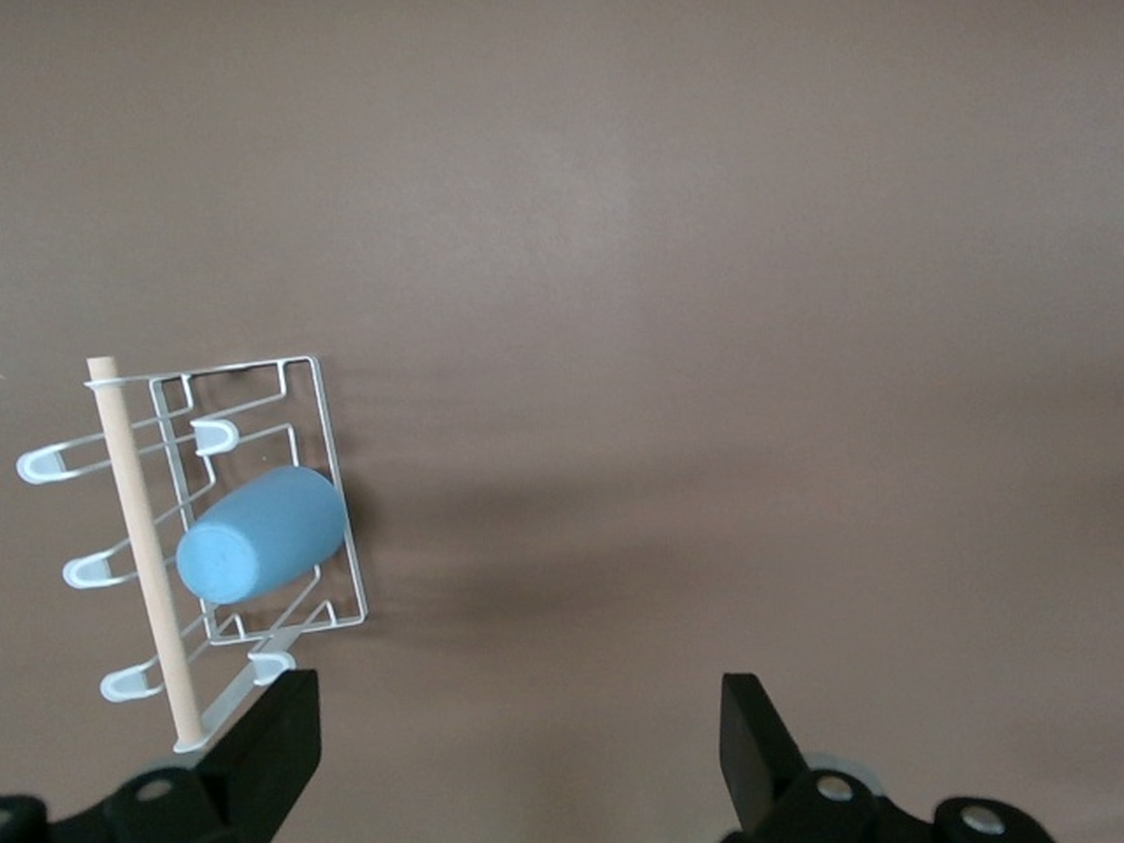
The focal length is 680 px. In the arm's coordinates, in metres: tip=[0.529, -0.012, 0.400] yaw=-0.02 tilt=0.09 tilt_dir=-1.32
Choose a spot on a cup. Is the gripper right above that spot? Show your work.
Cup: at (260, 540)
Where the gripper would land: (543, 419)
Offset right in the picture ≈ -0.175 m
Offset up in the picture ≈ -0.048 m
Picture right, in the arm's axes = (cos(yaw), sin(yaw)) = (cos(-0.02), sin(-0.02)) = (1.000, -0.020)
Picture up, in the arm's axes = (-sin(yaw), cos(yaw)) = (0.020, 1.000)
Move = offset right · picture right + offset up · picture up = -0.175 · (1.000, -0.020) + (-0.048) · (0.020, 1.000) = (-0.176, -0.044) m
Target = tip + move = (0.529, -0.012) + (-0.176, -0.044) = (0.353, -0.056) m
Length of the move = √((-0.176)² + (-0.044)²) = 0.181 m
Lined up (within 0.02 m)? 0.181 ≥ 0.02, so no
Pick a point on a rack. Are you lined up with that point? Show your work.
Rack: at (329, 461)
Where the gripper would land: (543, 419)
Offset right in the picture ≈ -0.176 m
Offset up in the picture ≈ -0.029 m
Picture right, in the arm's axes = (cos(yaw), sin(yaw)) = (cos(-0.02), sin(-0.02)) = (1.000, -0.020)
Picture up, in the arm's axes = (-sin(yaw), cos(yaw)) = (0.020, 1.000)
Move = offset right · picture right + offset up · picture up = -0.176 · (1.000, -0.020) + (-0.029) · (0.020, 1.000) = (-0.177, -0.025) m
Target = tip + move = (0.529, -0.012) + (-0.177, -0.025) = (0.352, -0.037) m
Length of the move = √((-0.177)² + (-0.025)²) = 0.179 m
Lined up (within 0.02 m)? 0.179 ≥ 0.02, so no
